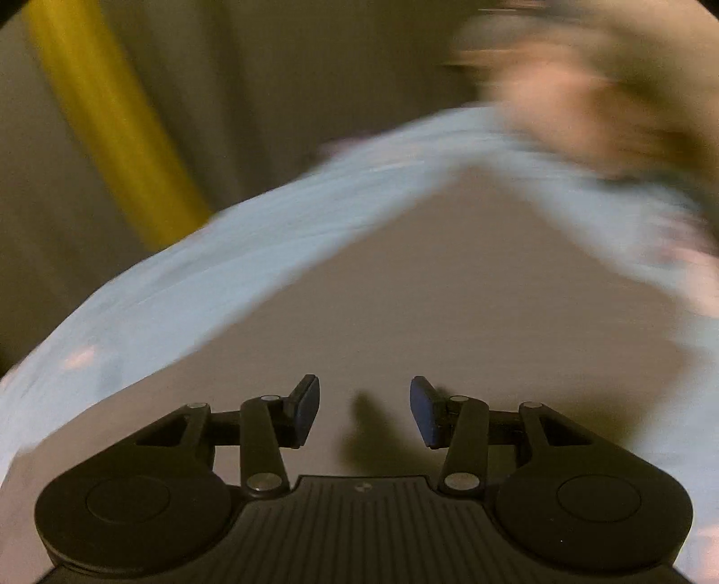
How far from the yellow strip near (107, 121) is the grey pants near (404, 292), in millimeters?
It comes to 1090 millimeters.
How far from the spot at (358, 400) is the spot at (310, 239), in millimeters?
It comes to 187 millimeters.
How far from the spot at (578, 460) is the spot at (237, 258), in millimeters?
It comes to 361 millimeters.
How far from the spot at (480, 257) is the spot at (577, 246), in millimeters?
It comes to 82 millimeters.
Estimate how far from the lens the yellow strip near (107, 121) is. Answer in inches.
About 26.4 inches from the camera.
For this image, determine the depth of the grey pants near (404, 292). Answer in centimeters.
The grey pants near (404, 292) sits about 24.0 centimeters away.
